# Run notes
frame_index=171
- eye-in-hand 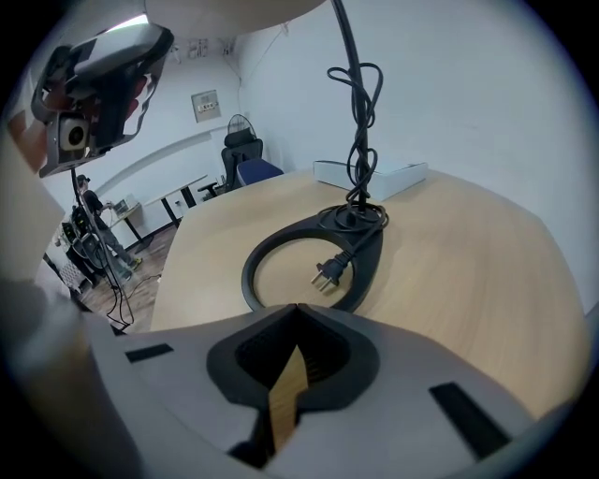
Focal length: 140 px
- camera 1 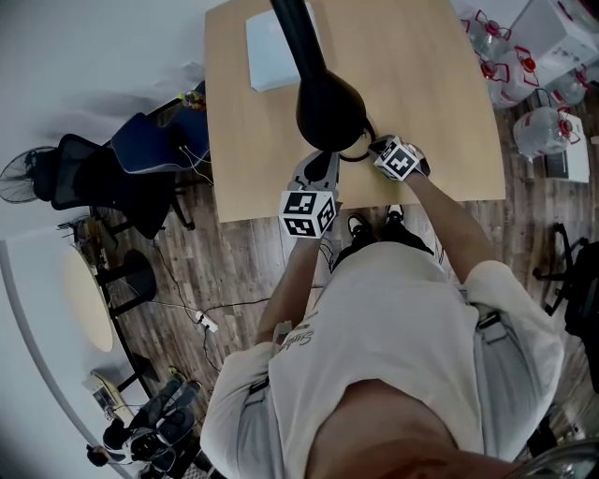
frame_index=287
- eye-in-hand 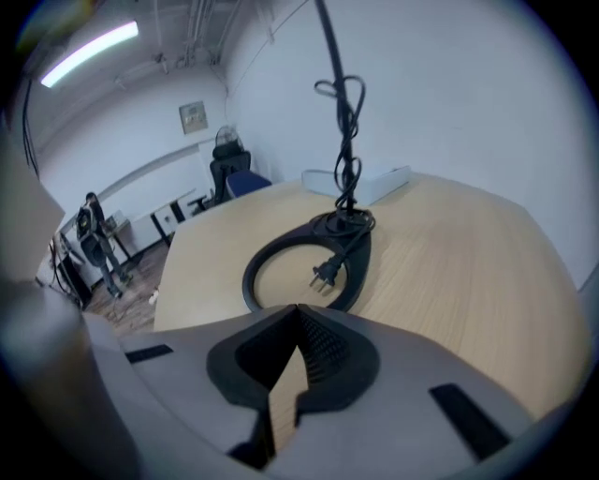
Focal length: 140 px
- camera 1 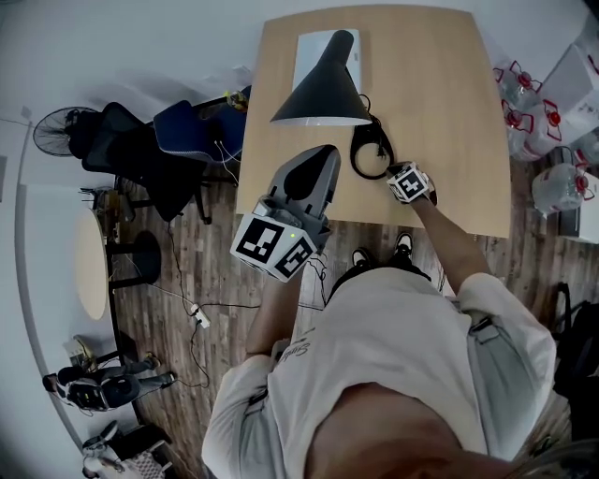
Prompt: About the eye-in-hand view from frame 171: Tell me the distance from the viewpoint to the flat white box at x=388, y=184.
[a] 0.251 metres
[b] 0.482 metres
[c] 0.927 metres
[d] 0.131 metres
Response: a

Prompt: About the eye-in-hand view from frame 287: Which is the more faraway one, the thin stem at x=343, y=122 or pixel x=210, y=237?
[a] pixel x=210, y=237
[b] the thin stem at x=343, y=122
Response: a

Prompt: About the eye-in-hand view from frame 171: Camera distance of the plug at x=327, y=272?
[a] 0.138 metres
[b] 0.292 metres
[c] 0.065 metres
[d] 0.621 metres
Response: a

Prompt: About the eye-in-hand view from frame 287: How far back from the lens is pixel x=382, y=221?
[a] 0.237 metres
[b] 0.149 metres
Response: a

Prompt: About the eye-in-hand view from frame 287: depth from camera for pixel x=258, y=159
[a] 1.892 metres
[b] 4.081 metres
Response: a

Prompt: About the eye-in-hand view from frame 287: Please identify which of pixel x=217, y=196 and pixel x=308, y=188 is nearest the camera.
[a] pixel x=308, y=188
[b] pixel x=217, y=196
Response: a

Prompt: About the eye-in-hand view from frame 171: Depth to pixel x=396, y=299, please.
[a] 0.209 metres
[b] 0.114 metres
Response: b

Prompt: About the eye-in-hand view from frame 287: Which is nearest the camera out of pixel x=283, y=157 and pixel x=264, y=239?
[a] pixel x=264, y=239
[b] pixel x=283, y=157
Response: a

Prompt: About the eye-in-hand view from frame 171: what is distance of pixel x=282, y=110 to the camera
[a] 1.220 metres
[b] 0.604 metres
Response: a

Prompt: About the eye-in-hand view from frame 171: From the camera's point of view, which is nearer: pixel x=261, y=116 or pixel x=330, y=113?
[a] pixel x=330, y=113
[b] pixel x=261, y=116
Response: a

